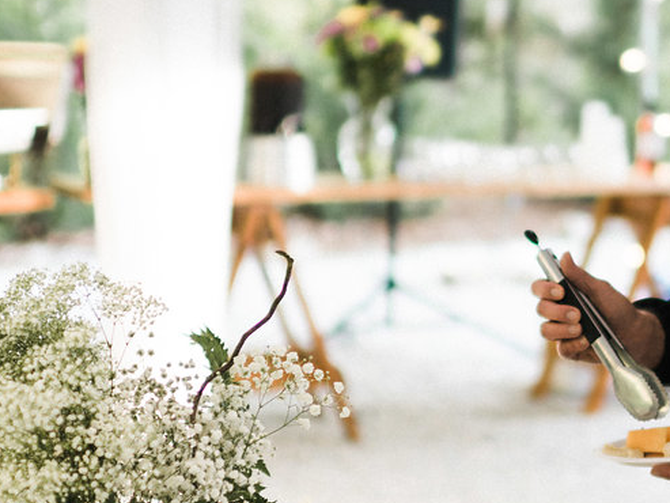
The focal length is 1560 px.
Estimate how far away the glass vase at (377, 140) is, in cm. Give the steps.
Edges: (381, 101), (381, 178)
Physical size ≈ 31.4 cm
Apparent size = 178 − 101 = 77 px
Depth = focal length × physical size / apparent size = 1560 × 31.4 / 77 = 636.2 cm
